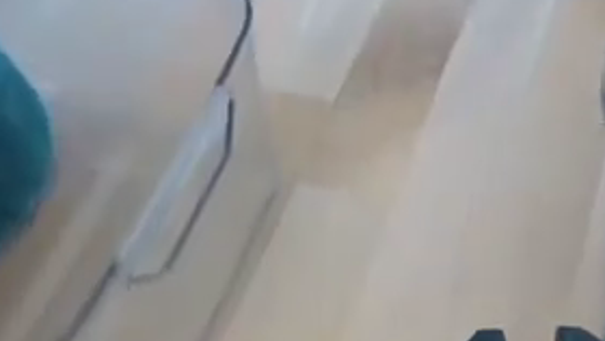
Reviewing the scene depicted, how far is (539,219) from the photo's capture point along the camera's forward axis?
1.063 ft

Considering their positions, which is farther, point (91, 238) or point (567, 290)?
point (91, 238)

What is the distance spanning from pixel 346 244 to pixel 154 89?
142mm

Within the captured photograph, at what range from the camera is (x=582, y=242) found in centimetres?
31.3

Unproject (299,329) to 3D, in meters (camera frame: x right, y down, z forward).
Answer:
(-0.001, 0.071, 0.314)

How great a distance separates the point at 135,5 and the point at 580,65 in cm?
25.5

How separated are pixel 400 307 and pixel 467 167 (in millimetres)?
82

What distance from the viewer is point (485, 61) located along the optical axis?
38.0 centimetres

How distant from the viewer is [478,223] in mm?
328

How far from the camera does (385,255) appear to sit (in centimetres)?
32.6

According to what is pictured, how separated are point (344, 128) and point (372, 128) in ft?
0.05

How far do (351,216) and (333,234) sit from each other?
12 millimetres

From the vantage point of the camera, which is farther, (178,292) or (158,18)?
(158,18)

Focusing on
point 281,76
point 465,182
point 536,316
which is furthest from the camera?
point 281,76

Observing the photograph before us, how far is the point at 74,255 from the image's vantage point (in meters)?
0.35

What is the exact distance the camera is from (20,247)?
358 millimetres

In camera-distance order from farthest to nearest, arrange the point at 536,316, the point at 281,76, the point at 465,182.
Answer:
the point at 281,76 > the point at 465,182 > the point at 536,316

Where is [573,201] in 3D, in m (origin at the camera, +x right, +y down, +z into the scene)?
(0.133, 0.015, 0.326)

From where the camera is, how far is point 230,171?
36.5 centimetres

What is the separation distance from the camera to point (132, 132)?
0.39m

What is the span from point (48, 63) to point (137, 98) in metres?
0.06

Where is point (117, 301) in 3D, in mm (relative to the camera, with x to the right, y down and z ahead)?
(-81, 60, 335)

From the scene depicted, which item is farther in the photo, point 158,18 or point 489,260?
point 158,18
